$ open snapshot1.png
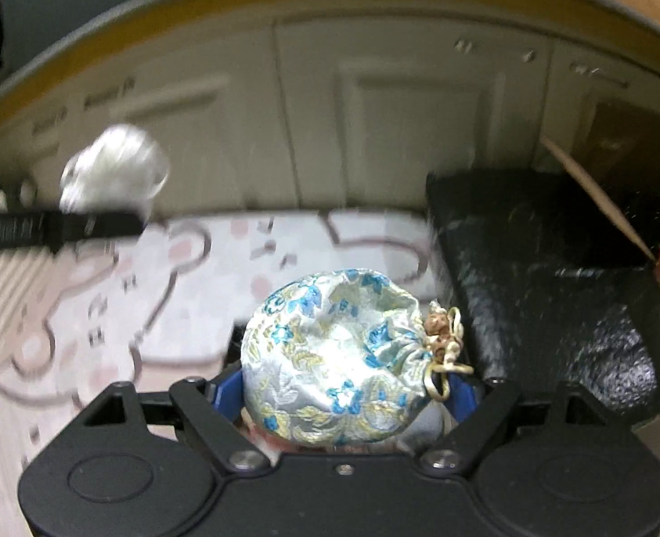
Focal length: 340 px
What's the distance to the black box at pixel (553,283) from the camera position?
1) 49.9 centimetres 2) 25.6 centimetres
2
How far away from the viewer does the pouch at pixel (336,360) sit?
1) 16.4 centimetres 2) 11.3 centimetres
2
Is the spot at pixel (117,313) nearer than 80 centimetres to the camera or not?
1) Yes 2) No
1
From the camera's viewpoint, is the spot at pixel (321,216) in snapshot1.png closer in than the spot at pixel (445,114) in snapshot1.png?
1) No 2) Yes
1
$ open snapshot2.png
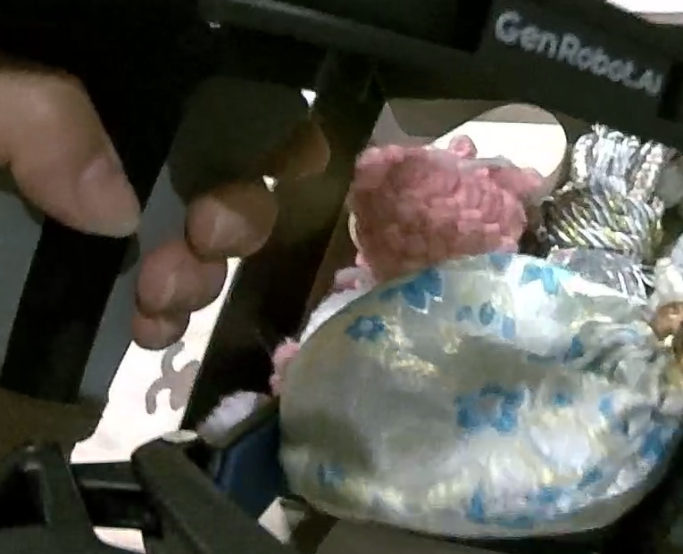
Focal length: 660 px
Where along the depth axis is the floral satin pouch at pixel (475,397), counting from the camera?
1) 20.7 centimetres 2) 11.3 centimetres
2
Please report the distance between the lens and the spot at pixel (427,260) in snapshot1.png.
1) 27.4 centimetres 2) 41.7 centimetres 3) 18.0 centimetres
2
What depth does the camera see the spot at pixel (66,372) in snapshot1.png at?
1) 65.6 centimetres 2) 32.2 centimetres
2
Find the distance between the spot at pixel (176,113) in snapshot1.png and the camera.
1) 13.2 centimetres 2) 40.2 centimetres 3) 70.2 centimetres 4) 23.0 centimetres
2
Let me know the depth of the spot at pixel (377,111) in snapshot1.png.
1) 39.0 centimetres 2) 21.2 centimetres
1
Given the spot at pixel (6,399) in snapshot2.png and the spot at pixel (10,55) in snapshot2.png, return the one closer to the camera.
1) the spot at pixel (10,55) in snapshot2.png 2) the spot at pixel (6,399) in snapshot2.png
1
